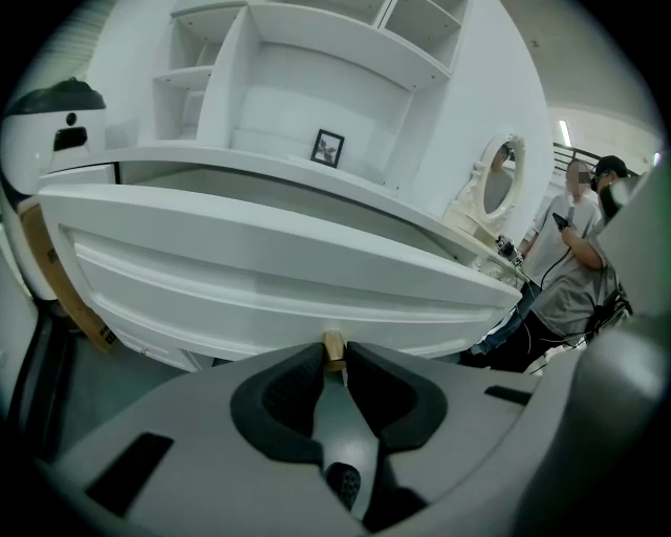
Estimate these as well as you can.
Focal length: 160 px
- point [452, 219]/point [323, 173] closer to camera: Point [323, 173].
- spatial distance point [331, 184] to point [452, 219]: 39.2 in.
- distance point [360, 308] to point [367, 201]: 4.7 in.
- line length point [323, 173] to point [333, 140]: 24.5 in.
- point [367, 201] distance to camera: 6.7 in.
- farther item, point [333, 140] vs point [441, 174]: Point [441, 174].
